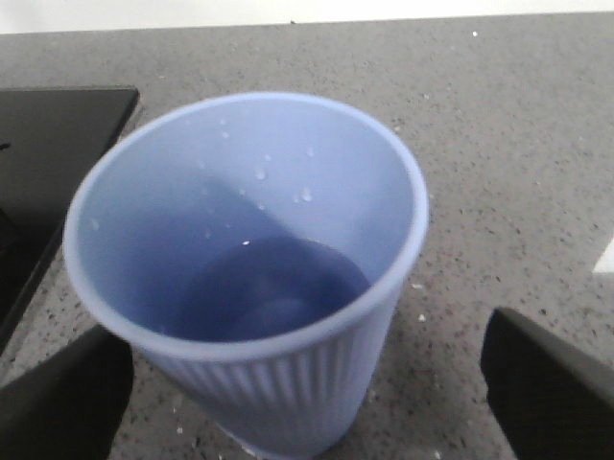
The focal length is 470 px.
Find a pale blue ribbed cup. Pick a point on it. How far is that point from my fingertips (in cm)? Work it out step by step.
Where the fingertips would meet: at (313, 347), depth ≈ 11.7 cm
Pale blue ribbed cup: at (299, 165), depth ≈ 15.1 cm
Forward = object depth - fingertip depth = 15.1 - 11.7 = 3.4 cm
Right of the fingertips ≈ -0.4 cm
Down from the fingertips ≈ -4.9 cm
Total distance = sqrt(forward^2 + right^2 + down^2) = sqrt(3.4^2 + (-0.4)^2 + (-4.9)^2) = 6.0 cm
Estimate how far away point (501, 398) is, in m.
0.109
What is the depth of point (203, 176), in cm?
14.8
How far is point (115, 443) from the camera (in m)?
0.179
